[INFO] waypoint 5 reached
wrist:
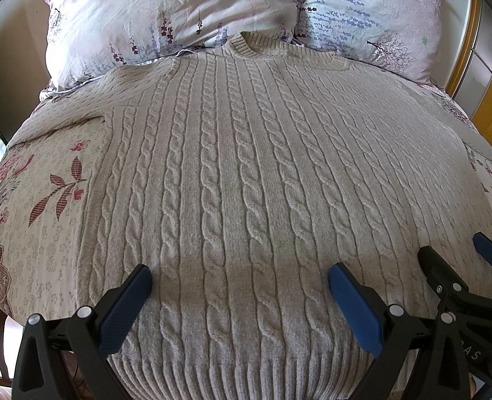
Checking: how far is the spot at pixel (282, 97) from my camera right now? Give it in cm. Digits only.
20.0

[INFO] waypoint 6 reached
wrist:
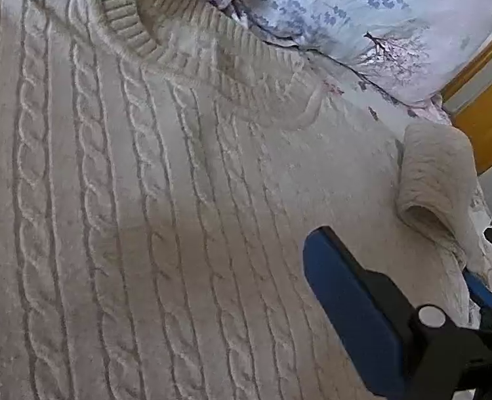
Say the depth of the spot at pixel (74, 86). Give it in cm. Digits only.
18.1

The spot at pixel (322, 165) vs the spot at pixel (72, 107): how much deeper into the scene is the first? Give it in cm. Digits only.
12.0

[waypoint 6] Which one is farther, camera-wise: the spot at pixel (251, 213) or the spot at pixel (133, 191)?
spot at pixel (251, 213)

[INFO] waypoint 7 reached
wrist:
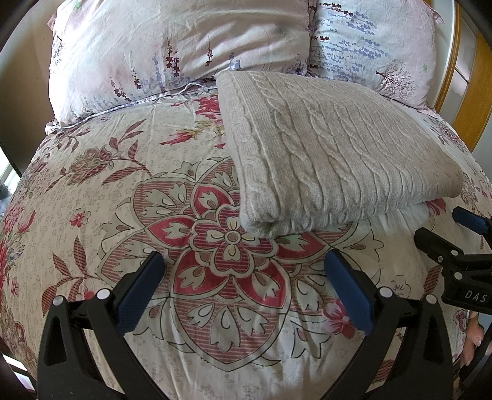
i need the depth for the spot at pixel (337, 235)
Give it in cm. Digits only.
12.1

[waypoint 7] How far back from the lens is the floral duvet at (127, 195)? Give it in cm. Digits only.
14.3

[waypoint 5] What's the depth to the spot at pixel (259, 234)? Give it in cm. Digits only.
11.6

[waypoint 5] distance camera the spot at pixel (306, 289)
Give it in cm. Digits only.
9.7

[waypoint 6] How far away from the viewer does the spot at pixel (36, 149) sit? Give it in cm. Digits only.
15.2

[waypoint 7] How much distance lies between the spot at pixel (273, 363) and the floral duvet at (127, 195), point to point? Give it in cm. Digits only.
16.3

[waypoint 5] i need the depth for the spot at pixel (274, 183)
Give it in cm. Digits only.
13.6

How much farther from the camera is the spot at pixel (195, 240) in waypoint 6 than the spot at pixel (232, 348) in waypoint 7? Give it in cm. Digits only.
10.5

